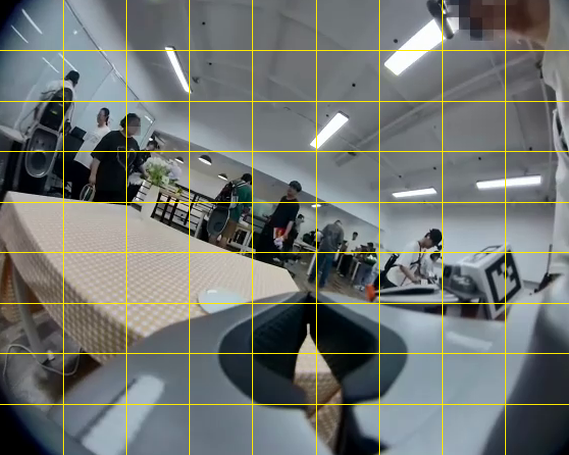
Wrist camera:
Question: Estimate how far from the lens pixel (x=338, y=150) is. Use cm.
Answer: 373cm

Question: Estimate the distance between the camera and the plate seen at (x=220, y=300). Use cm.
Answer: 42cm

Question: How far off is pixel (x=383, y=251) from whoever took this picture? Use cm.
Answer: 459cm

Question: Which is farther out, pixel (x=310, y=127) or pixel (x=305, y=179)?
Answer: pixel (x=305, y=179)

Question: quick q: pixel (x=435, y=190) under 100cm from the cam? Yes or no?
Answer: no

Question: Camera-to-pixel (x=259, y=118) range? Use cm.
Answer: 361cm

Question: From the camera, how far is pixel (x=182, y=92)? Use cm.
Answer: 302cm

